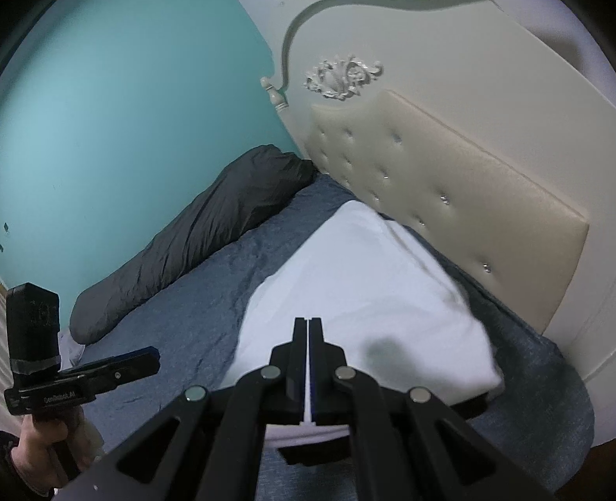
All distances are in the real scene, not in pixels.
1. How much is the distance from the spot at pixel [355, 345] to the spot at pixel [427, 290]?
around 6.9cm
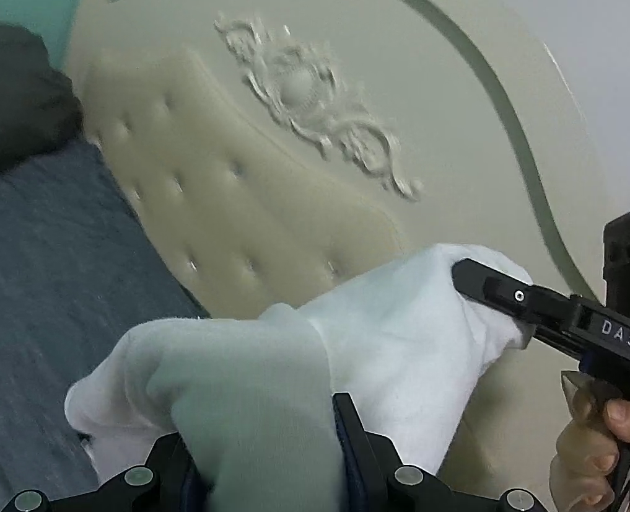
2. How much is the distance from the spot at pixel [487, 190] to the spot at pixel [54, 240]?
around 65.6cm
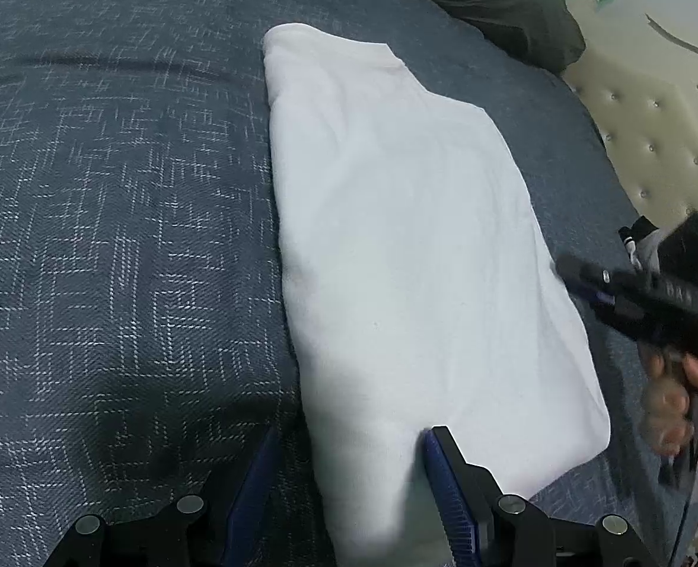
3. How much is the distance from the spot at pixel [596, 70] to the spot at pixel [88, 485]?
around 130.4cm
